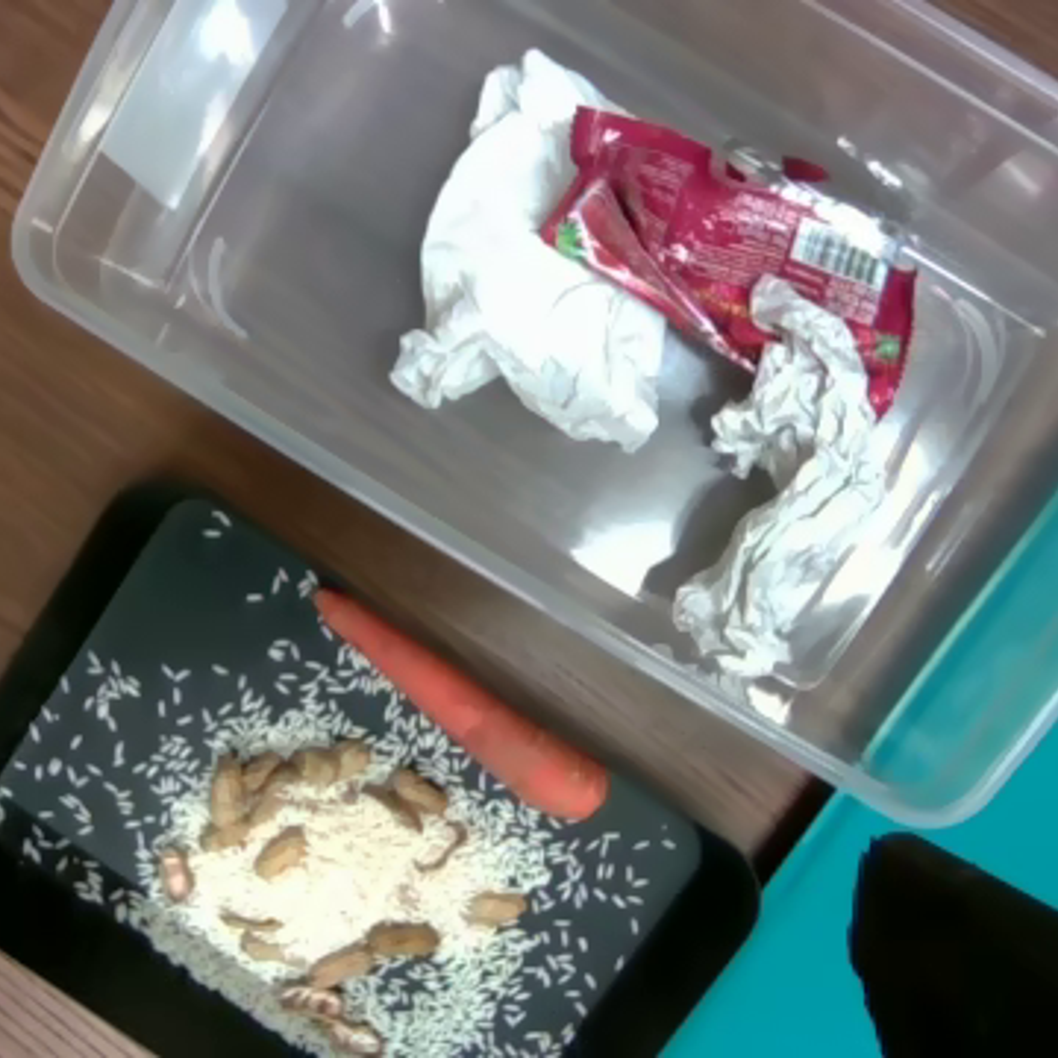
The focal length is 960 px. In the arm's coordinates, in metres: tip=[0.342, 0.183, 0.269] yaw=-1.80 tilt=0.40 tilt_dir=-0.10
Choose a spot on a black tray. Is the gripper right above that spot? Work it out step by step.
Black tray: pixel (95, 636)
Going straight down, the gripper lands at: (437, 580)
Error right in the picture ≈ -0.135 m
Error up in the picture ≈ -0.024 m
Picture right, in the arm's axes = (cos(yaw), sin(yaw)) = (cos(-1.80), sin(-1.80)) = (-0.227, -0.974)
Picture up, in the arm's axes = (-sin(yaw), cos(yaw)) = (0.974, -0.227)
Move = error right · picture right + error up · picture up = -0.135 · (-0.227, -0.974) + (-0.024) · (0.974, -0.227) = (0.007, 0.137) m
Target = tip + move = (0.342, 0.183) + (0.007, 0.137) = (0.349, 0.320) m
Distance to move = √(0.007² + 0.137²) = 0.137 m
Lined up (within 0.02 m)? 0.137 ≥ 0.02, so no
